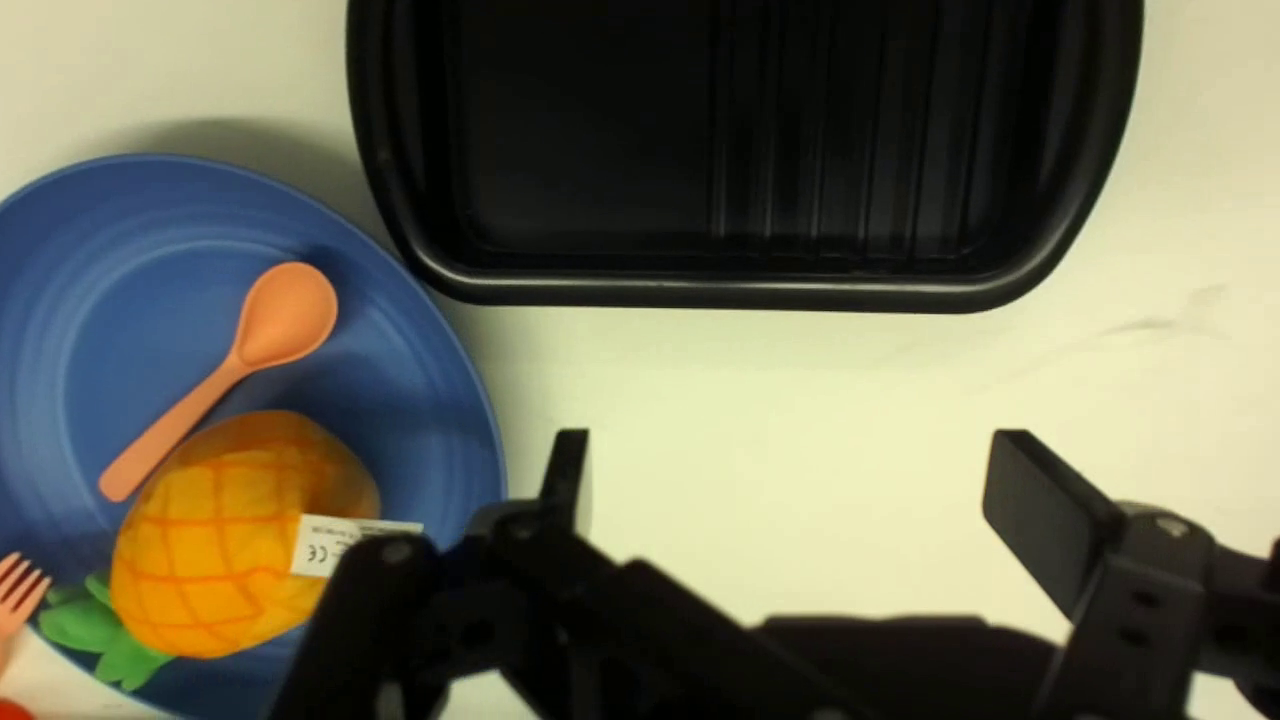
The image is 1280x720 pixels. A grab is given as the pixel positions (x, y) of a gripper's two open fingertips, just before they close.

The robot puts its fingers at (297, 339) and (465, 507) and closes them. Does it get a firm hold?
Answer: No

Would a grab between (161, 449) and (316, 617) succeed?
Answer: Yes

